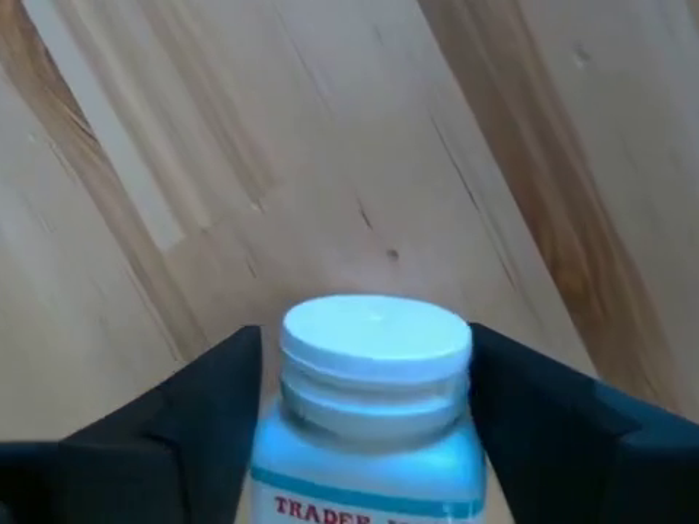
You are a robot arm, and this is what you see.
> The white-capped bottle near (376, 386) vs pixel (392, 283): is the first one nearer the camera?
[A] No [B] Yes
[B]
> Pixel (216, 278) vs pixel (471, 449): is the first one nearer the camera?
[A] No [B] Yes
[A]
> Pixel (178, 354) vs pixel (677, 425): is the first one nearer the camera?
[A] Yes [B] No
[B]
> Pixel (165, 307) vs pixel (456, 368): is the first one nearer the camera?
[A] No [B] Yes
[A]
